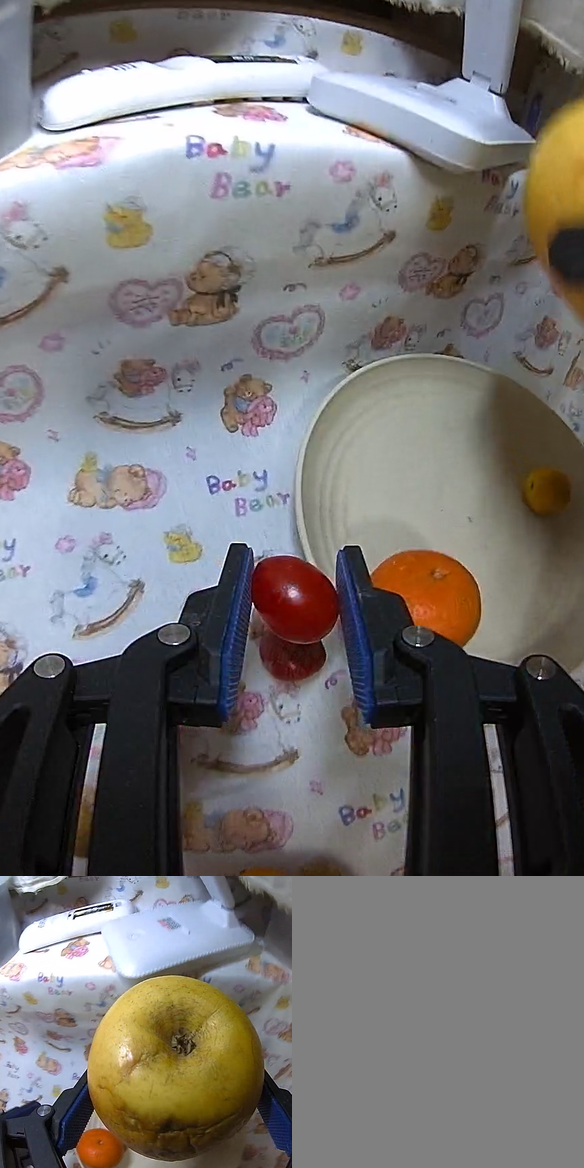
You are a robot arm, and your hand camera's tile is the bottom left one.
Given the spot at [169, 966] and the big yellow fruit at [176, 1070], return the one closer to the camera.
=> the big yellow fruit at [176, 1070]
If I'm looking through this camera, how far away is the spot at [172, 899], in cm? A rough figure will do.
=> ~20 centimetres
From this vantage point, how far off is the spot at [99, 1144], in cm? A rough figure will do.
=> ~18 centimetres
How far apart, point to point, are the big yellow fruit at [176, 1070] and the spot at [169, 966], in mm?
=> ~94 millimetres
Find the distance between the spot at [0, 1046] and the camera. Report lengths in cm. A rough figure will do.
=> ~29 centimetres
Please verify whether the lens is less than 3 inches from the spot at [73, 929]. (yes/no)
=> no
